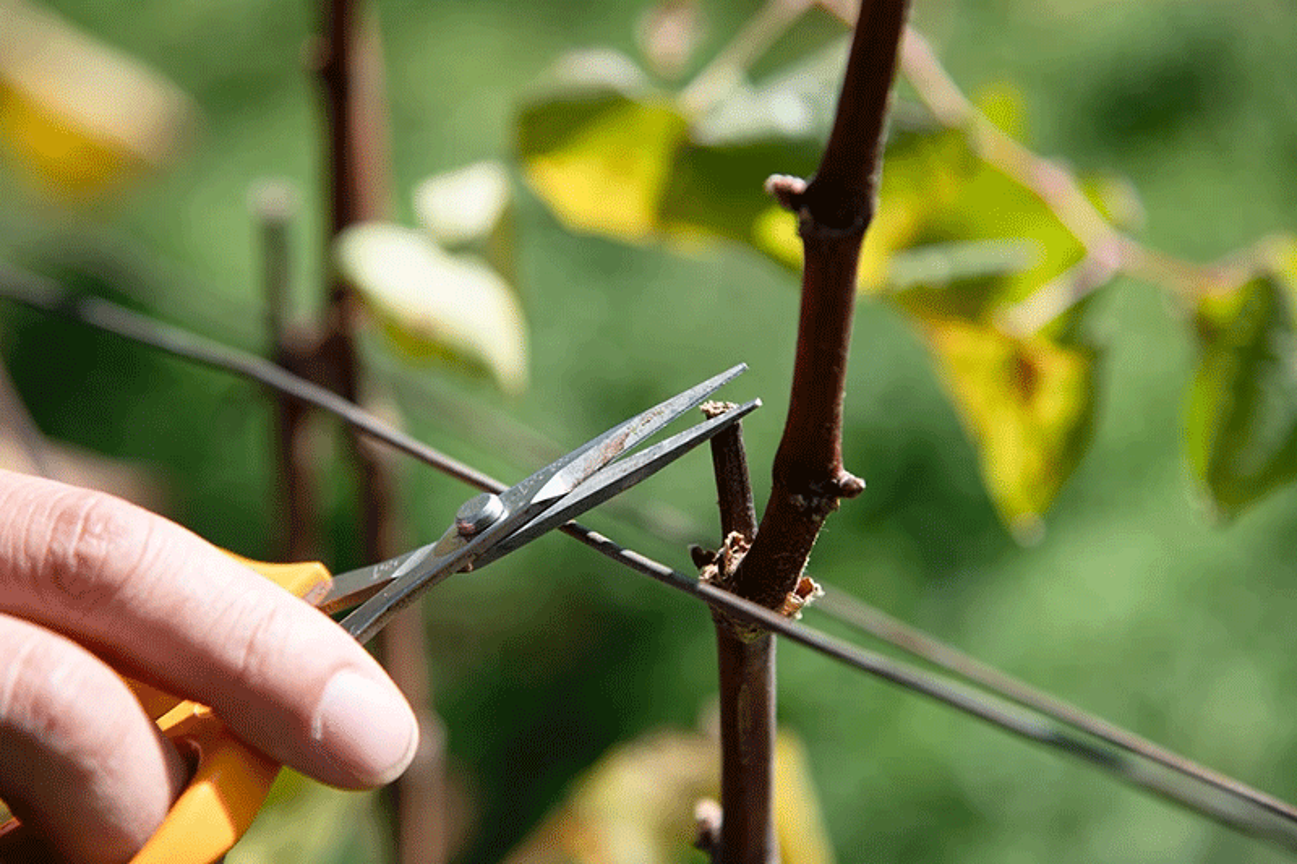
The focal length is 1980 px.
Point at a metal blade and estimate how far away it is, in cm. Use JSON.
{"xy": [513, 513], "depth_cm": 22.8}
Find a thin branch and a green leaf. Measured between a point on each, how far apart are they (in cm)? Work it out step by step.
Thin branch: pixel (287, 357), depth ≈ 34.4 cm
Green leaf: pixel (1018, 410), depth ≈ 27.2 cm
Offset across the image ≈ 11.4 cm
Depth offset = 34.4 − 27.2 = 7.2 cm
Straight-line distance = √(offset across the image² + depth offset²) = √(11.4² + 7.2²) = 13.5 cm
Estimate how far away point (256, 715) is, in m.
0.203
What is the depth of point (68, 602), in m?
0.201
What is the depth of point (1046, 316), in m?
0.263
